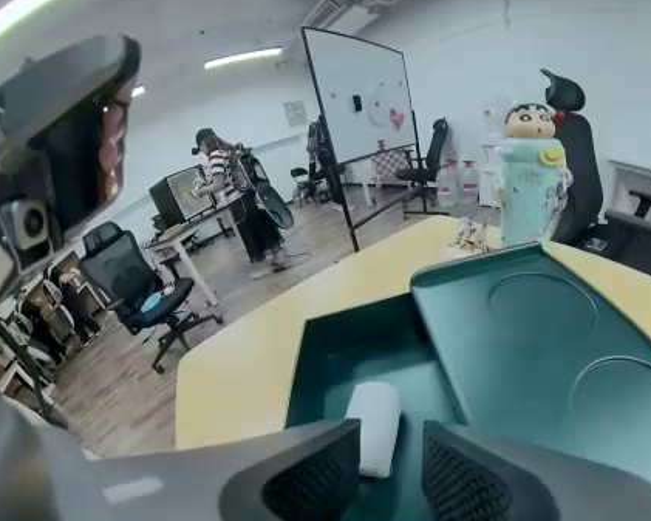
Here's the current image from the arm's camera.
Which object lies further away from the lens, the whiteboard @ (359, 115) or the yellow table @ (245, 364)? The whiteboard
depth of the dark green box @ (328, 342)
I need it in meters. Approx. 0.25 m
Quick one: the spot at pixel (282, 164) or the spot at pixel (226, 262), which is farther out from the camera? The spot at pixel (282, 164)
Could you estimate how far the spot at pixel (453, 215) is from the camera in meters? Approx. 2.22 m
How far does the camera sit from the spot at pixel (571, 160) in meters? Approx. 0.54 m
